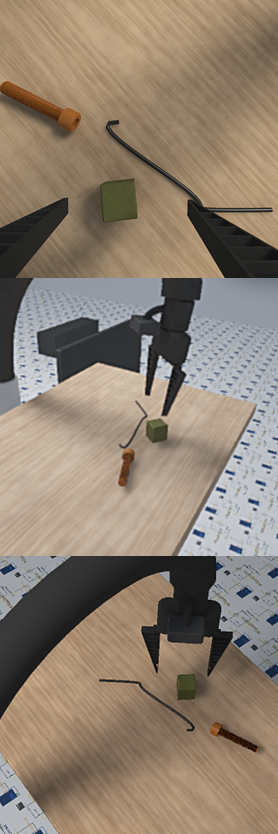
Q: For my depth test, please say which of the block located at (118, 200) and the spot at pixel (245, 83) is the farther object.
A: The spot at pixel (245, 83).
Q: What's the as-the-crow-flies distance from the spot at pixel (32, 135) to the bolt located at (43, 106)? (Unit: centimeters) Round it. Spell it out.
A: Four centimetres.
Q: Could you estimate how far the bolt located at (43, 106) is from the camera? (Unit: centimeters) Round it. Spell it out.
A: Twenty-two centimetres.
